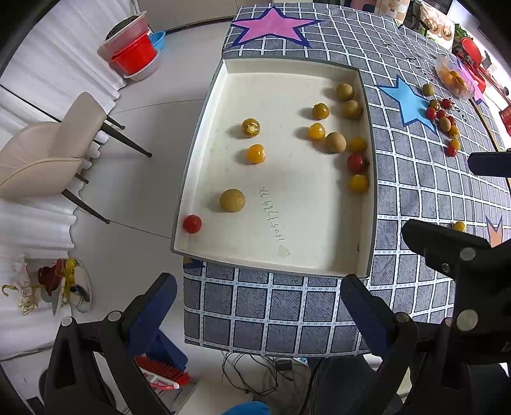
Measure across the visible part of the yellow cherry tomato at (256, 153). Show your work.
Actual size ~ 2.2 cm
Opposite edges: (245, 155), (264, 153)
Size in the image = sqrt((264 - 245)**2 + (155 - 153)**2) = 19 px
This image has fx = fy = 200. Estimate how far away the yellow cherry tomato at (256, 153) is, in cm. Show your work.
Distance from the camera = focal length * actual size / size in the image = 200 * 2.2 / 19 = 23.2 cm
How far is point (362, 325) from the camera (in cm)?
7.3
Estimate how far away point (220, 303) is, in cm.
21.4
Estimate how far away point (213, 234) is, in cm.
22.3
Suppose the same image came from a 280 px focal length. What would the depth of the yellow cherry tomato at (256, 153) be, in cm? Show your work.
Distance from the camera = focal length * actual size / size in the image = 280 * 2.2 / 19 = 32.4 cm
